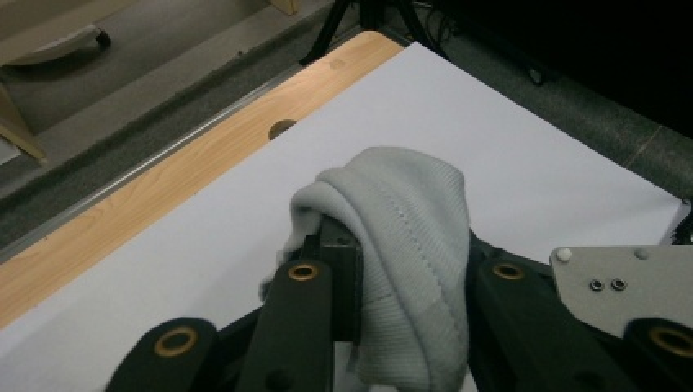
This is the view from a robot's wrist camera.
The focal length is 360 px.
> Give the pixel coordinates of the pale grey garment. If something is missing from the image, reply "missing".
404,245
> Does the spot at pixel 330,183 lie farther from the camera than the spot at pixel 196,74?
Nope
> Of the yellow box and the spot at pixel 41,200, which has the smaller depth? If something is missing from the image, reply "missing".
missing
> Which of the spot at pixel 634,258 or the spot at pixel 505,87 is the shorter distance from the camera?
The spot at pixel 634,258
